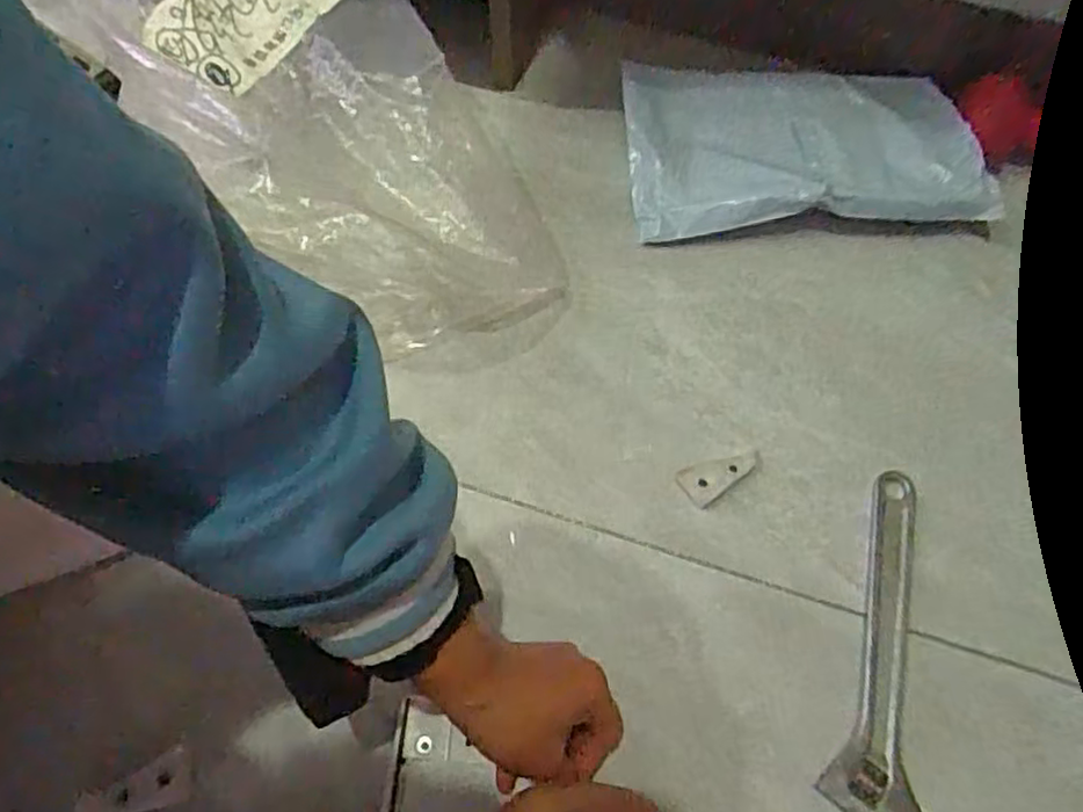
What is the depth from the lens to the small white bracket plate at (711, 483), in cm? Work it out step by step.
Edge pixels: (690, 502), (755, 451)
Physical size across the line of sight ≈ 5.6 cm
Size in the image = sqrt((755 - 690)^2 + (502 - 451)^2) = 83 px
Focal length ≈ 760 px
Depth = focal length * physical size / size in the image = 760 * 5.6 / 83 = 51.3 cm
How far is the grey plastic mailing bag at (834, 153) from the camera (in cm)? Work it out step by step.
Edge pixels: (627, 153), (973, 132)
Physical size across the line of sight ≈ 28.6 cm
Size in the image = sqrt((973 - 627)^2 + (153 - 132)^2) = 347 px
Depth = focal length * physical size / size in the image = 760 * 28.6 / 347 = 62.6 cm
